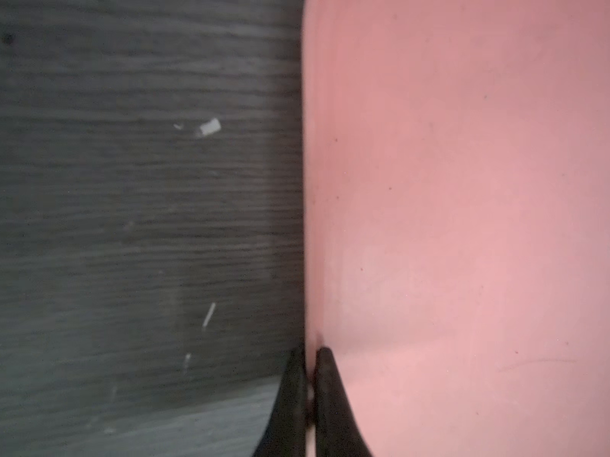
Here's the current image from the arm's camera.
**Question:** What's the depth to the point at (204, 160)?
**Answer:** 7.4 centimetres, roughly.

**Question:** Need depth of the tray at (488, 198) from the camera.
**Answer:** Depth: 9.1 centimetres.

